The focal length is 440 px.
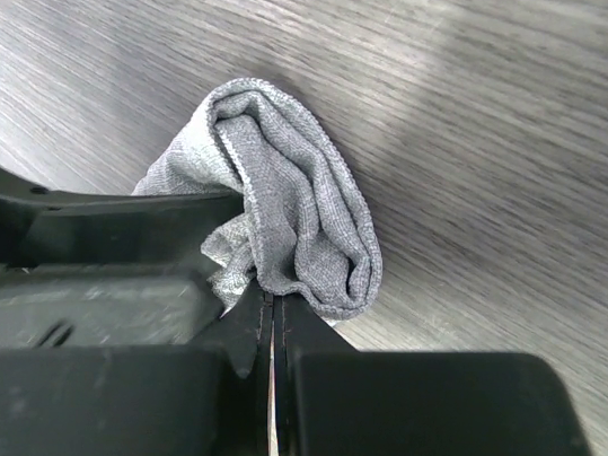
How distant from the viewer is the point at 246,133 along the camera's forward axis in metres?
0.13

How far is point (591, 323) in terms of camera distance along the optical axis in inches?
3.95

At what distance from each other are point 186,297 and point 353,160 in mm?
57

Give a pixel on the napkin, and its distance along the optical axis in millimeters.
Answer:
(300, 221), 132 millimeters

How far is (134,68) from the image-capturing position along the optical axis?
162 mm

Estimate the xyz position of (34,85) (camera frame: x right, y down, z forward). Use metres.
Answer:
(-0.140, -0.074, 0.222)

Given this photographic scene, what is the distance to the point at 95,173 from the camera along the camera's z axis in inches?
8.77

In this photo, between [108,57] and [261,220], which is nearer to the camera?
[261,220]

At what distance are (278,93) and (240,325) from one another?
6.6 cm

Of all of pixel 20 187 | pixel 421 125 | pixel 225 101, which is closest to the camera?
pixel 421 125

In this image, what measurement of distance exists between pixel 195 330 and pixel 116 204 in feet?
0.22

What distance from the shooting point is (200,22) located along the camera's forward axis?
0.431ft

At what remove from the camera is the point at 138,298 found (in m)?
0.10

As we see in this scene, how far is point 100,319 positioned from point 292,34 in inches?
3.32

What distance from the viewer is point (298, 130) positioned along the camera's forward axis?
0.419 ft

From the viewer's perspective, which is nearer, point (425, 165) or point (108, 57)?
point (425, 165)

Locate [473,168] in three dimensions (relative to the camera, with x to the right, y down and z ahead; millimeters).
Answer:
(38, -13, 101)

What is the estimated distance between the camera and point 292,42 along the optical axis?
0.11 metres
